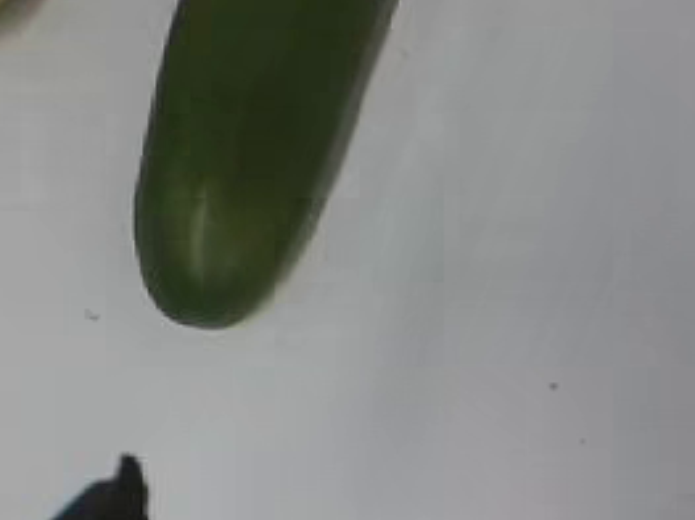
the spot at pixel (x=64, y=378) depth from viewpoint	33 centimetres
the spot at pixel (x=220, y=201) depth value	30 centimetres
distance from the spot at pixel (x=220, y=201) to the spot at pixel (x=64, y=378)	7 centimetres
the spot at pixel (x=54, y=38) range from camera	35 centimetres
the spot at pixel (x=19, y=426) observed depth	32 centimetres
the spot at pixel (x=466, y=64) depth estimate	34 centimetres
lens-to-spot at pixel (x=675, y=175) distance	33 centimetres
